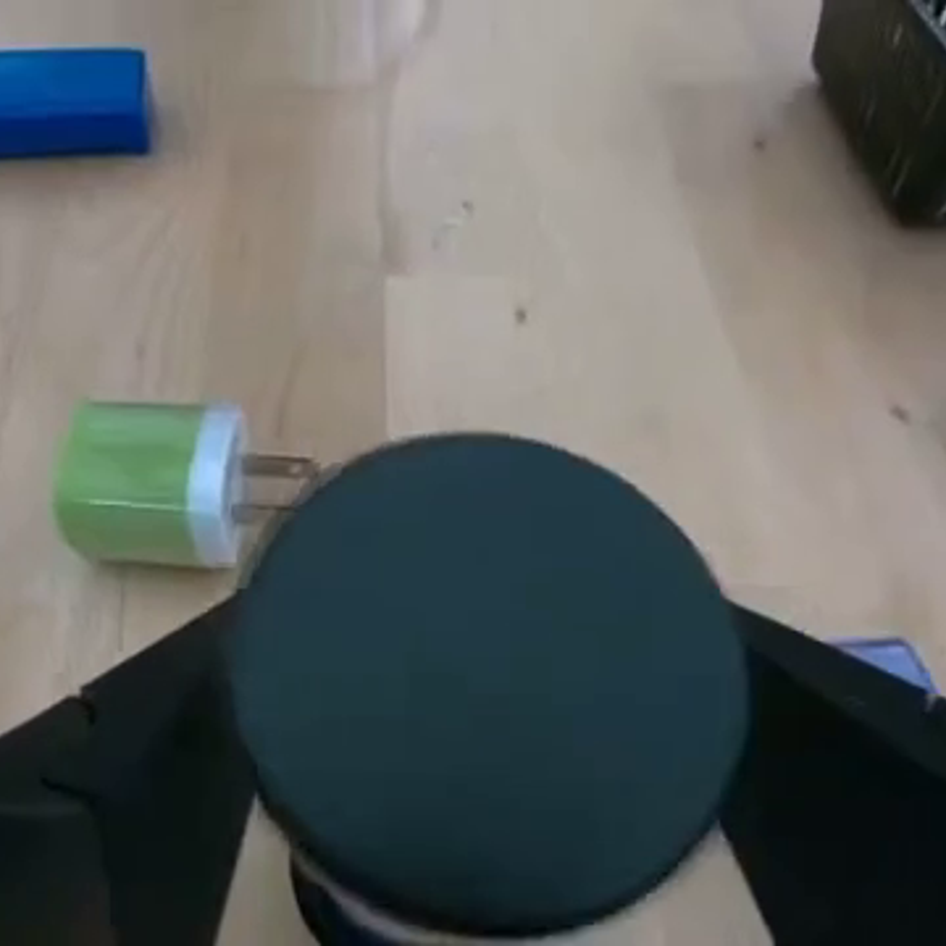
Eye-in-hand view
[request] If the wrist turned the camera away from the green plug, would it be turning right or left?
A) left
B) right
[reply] B
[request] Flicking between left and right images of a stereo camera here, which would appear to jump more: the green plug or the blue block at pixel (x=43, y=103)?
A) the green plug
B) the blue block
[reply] A
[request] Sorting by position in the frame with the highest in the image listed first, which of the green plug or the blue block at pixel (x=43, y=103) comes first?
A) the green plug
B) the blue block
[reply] B
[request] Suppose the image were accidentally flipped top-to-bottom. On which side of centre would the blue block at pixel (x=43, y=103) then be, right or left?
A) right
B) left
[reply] B
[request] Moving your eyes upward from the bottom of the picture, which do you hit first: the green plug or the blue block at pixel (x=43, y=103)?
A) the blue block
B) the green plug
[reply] B
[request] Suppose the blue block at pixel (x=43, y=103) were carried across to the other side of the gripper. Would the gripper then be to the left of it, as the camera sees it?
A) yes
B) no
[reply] A
